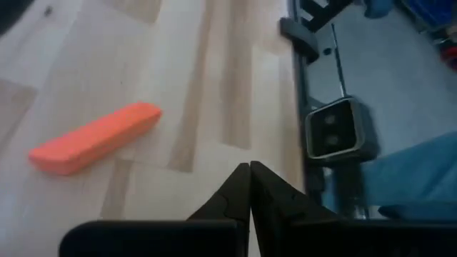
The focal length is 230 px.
Do you know how wide the orange stick is? Answer in cm.

~1.8 cm

How far does the orange stick lie from the point of view of this shot? Answer in cm.

~11.1 cm

